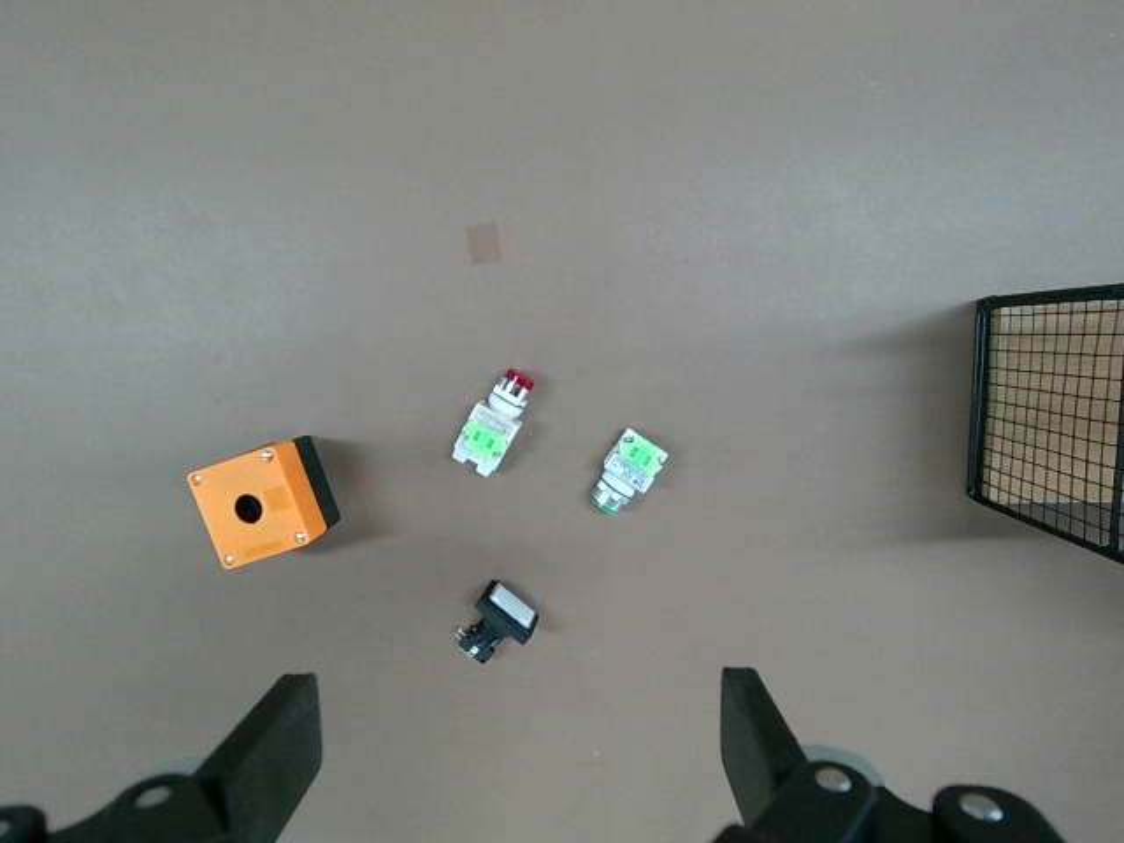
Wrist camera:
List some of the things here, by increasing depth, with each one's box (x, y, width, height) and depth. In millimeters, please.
1. orange box: [186, 436, 153, 133], 499 mm
2. black wire basket: [968, 285, 156, 277], 516 mm
3. black electrical connector: [457, 580, 82, 84], 538 mm

